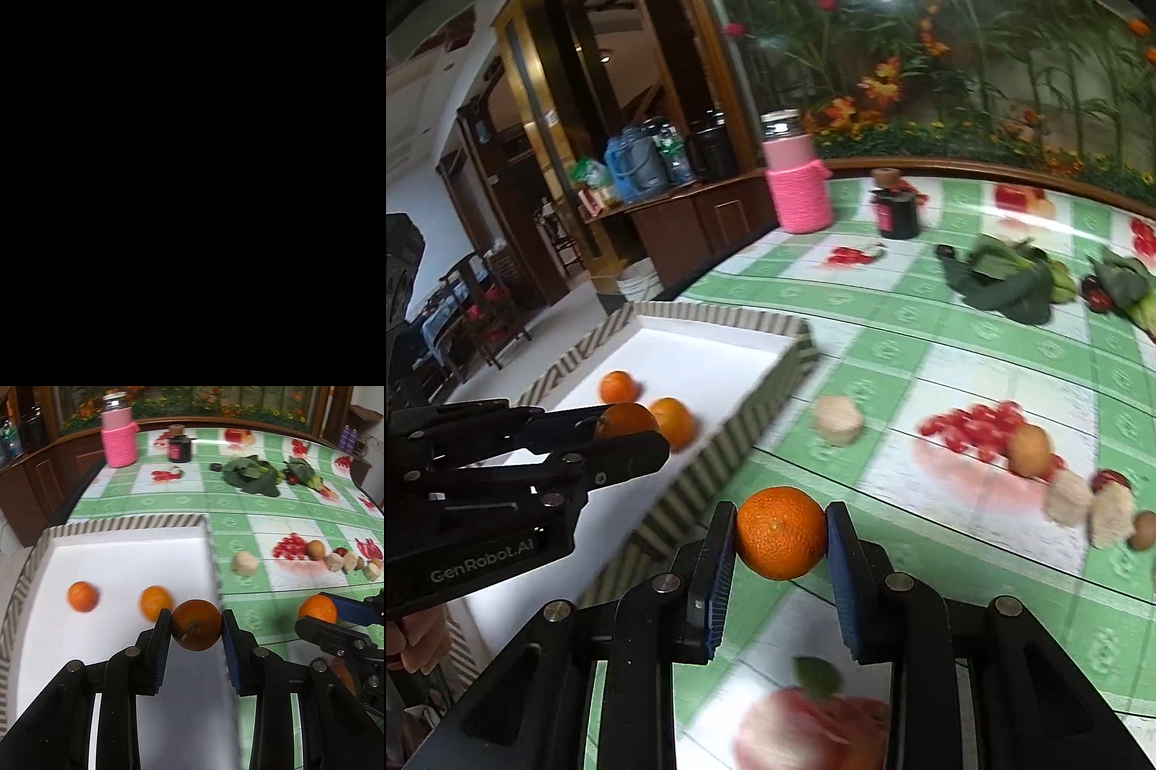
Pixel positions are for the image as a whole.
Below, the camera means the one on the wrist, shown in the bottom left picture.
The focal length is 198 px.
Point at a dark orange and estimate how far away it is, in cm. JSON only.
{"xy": [197, 625], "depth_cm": 10.5}
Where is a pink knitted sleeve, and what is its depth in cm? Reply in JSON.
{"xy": [118, 440], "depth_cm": 34.2}
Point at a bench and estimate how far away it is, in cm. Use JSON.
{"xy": [293, 509], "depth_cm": 31.9}
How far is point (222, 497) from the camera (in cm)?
32.4
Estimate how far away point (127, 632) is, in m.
0.176
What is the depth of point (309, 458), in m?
0.474
